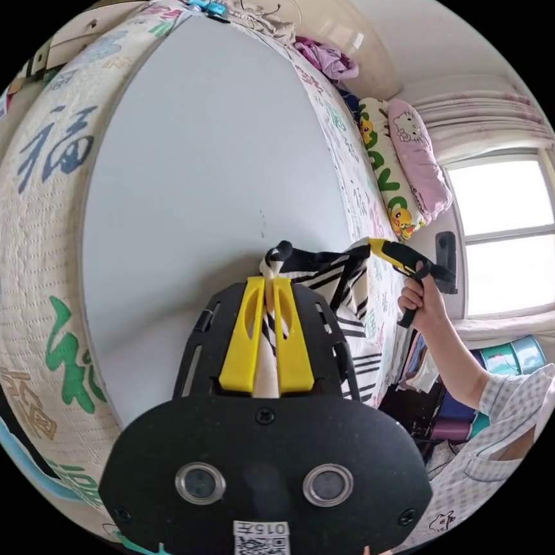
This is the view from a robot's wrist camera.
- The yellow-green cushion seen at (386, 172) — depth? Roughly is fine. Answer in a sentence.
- The yellow-green cushion seen at (386, 172) has a depth from the camera of 0.82 meters.
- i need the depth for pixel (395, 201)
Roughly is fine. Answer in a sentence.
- Seen from the camera, pixel (395, 201) lies at a depth of 0.83 meters.
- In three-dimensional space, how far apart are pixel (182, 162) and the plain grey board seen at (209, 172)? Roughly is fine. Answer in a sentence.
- The real-world distance between pixel (182, 162) and the plain grey board seen at (209, 172) is approximately 0.03 meters.
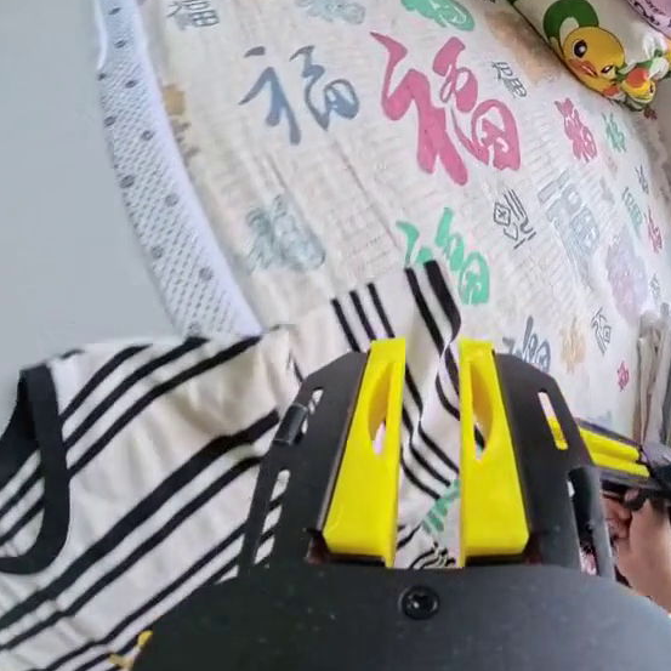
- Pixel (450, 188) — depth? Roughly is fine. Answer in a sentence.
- Pixel (450, 188) has a depth from the camera of 0.32 meters.
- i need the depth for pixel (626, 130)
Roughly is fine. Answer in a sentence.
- Seen from the camera, pixel (626, 130) lies at a depth of 0.53 meters.
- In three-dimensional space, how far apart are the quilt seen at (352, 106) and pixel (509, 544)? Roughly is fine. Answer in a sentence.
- The real-world distance between the quilt seen at (352, 106) and pixel (509, 544) is approximately 0.35 meters.
